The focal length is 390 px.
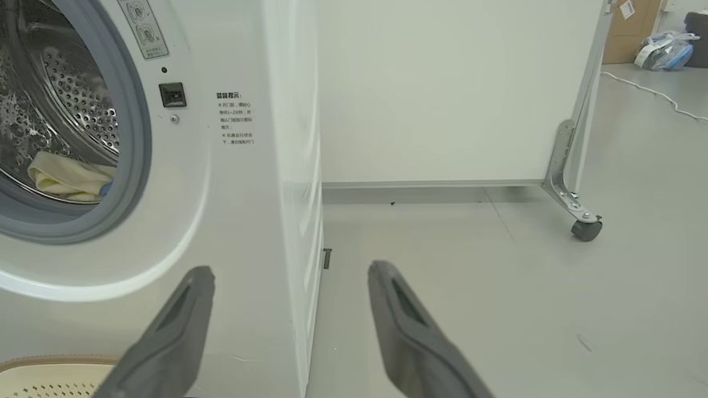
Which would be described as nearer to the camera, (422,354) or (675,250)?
(422,354)

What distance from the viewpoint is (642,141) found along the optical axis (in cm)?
149.8

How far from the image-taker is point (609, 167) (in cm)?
133.4

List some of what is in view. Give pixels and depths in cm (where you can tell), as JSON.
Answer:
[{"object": "castor", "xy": [587, 227], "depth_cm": 98.4}, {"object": "white panel", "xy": [461, 59], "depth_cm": 95.1}, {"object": "cable", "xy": [699, 118]}]

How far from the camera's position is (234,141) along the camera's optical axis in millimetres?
350

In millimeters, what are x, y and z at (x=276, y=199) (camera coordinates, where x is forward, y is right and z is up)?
(380, -76, -1)

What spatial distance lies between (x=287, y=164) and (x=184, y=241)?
14.6 centimetres

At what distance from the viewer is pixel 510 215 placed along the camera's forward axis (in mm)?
1092

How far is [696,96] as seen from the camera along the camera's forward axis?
188.6cm

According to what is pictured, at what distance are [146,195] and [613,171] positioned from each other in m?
1.359

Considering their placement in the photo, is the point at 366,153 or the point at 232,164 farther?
the point at 366,153

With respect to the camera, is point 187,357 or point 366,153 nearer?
point 187,357

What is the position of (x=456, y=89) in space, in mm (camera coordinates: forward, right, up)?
(984, 235, 256)

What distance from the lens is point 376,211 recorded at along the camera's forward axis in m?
1.090

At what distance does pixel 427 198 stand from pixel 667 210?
60.0 cm

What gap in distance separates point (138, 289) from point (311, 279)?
11.20 inches

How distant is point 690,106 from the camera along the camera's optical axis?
5.812 ft

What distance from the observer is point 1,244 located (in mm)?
435
